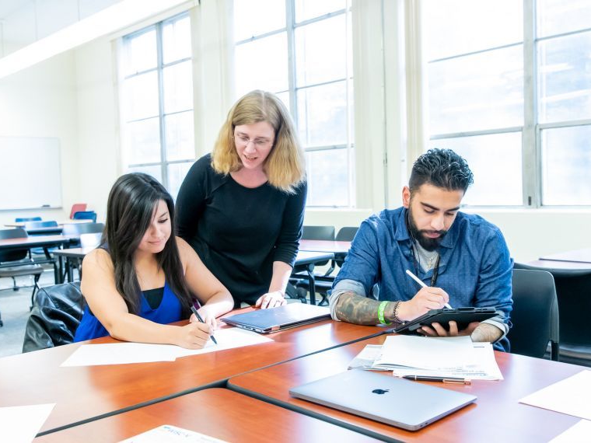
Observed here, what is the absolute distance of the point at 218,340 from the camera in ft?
5.10

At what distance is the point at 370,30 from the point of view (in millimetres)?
5625

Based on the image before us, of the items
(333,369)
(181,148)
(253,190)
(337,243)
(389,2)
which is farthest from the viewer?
(181,148)

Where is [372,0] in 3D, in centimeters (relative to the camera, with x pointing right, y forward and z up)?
(75, 558, 214)

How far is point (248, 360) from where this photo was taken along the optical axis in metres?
1.36

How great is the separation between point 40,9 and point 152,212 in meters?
7.80

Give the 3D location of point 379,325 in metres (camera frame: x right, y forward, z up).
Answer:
(0.25, 1.69, -0.30)

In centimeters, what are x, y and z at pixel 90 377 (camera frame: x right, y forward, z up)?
(-45, 126, -34)

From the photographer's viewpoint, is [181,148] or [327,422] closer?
[327,422]

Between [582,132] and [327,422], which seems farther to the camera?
[582,132]

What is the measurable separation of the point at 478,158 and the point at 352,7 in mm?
1964

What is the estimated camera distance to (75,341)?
6.04 ft

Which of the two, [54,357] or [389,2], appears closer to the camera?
[54,357]

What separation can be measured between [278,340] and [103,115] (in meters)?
9.19

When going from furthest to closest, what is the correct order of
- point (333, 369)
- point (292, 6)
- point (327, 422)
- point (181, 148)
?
1. point (181, 148)
2. point (292, 6)
3. point (333, 369)
4. point (327, 422)

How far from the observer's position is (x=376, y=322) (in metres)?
1.67

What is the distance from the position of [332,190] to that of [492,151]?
6.35 feet

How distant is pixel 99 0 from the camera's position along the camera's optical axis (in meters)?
7.82

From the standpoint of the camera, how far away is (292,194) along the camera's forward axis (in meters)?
2.21

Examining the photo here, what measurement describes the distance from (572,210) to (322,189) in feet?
9.26

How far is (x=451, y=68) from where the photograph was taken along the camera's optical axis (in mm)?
5348

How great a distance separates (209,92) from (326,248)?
4.06m

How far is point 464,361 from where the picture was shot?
1.26m
